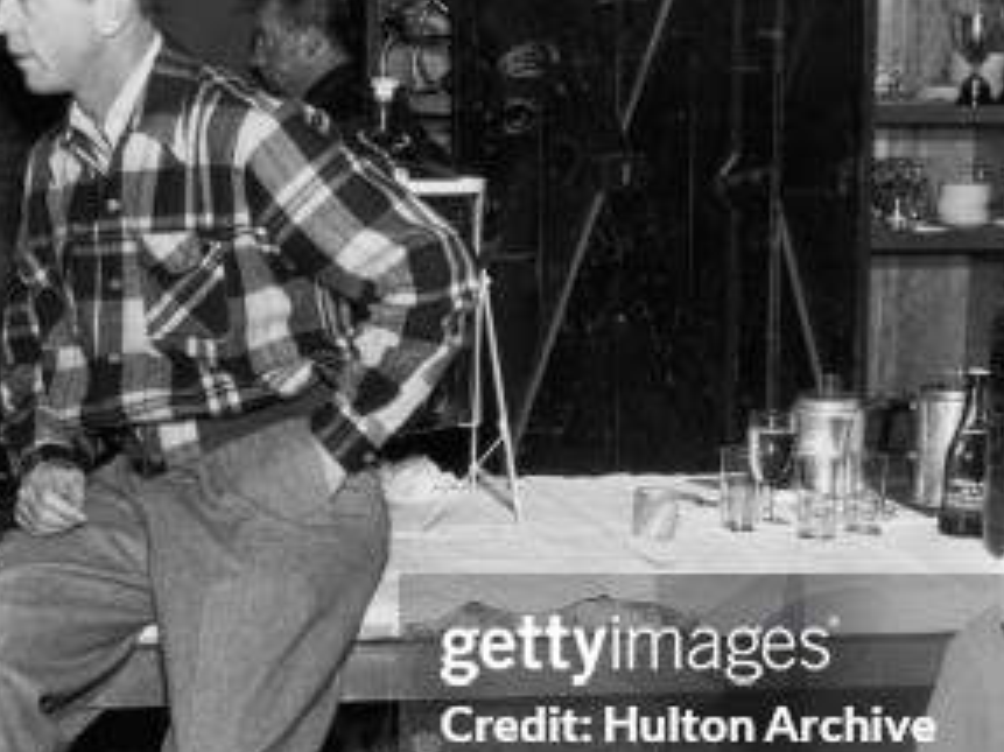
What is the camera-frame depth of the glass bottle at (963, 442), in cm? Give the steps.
Opposite edges: (970, 367), (959, 537)
True size across the view ≈ 26.5 cm
Size in pixels = √((970 − 959)² + (537 − 367)²) = 170 px
Focal length ≈ 2350 px
Depth = focal length × true size ÷ size in pixels = 2350 × 26.5 ÷ 170 = 366.3 cm
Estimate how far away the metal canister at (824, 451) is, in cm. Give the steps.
Opposite edges: (833, 393), (834, 495)
True size across the view ≈ 16.2 cm
Size in pixels = √((834 − 833)² + (495 − 393)²) = 102 px
Depth = focal length × true size ÷ size in pixels = 2350 × 16.2 ÷ 102 = 373.2 cm
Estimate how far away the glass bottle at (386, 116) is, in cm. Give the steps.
Opposite edges: (382, 75), (395, 165)
True size across the view ≈ 24.5 cm
Size in pixels = √((395 − 382)² + (165 − 75)²) = 91 px
Depth = focal length × true size ÷ size in pixels = 2350 × 24.5 ÷ 91 = 632.7 cm
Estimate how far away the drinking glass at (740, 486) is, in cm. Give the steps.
Opposite edges: (738, 443), (740, 533)
True size across the view ≈ 14.1 cm
Size in pixels = √((740 − 738)² + (533 − 443)²) = 90 px
Depth = focal length × true size ÷ size in pixels = 2350 × 14.1 ÷ 90 = 368.2 cm
